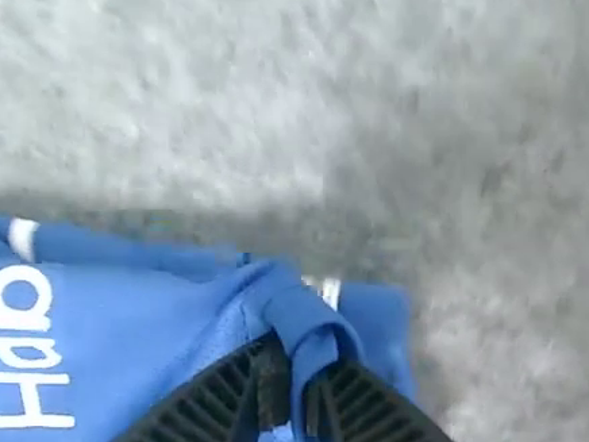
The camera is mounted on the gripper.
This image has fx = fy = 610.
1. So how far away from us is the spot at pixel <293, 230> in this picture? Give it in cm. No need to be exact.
15 centimetres
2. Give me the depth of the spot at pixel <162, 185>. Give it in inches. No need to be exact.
6 inches
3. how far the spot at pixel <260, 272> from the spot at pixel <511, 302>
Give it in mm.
66 millimetres
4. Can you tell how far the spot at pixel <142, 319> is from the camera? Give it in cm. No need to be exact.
14 centimetres
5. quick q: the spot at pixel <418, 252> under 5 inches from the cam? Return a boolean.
false
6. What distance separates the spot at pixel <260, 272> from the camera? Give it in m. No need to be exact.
0.14 metres
